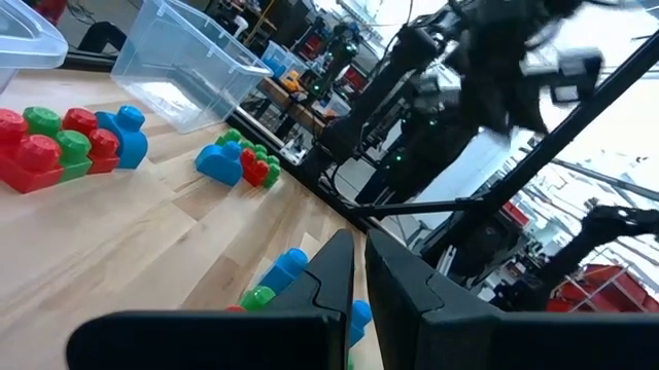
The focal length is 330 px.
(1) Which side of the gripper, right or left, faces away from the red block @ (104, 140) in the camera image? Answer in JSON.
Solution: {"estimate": "right"}
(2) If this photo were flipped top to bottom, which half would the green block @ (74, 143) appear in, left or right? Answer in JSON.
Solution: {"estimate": "left"}
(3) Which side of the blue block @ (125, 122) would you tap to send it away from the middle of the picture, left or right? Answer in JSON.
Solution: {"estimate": "right"}
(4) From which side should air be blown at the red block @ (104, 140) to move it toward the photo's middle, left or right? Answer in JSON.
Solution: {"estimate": "left"}
